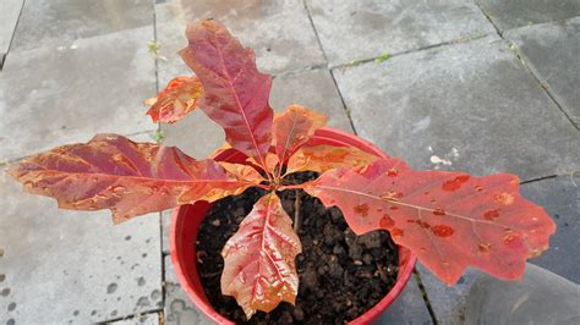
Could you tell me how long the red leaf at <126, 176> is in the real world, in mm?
About 197mm
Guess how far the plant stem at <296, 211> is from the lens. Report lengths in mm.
About 745mm
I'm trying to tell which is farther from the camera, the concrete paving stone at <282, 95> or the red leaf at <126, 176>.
The concrete paving stone
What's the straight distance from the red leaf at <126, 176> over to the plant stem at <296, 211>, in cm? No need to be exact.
About 20cm
